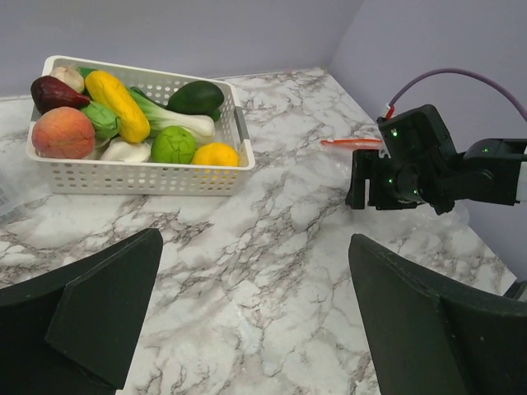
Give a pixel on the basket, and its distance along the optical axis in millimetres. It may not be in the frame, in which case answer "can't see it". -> 181,178, 474 millimeters
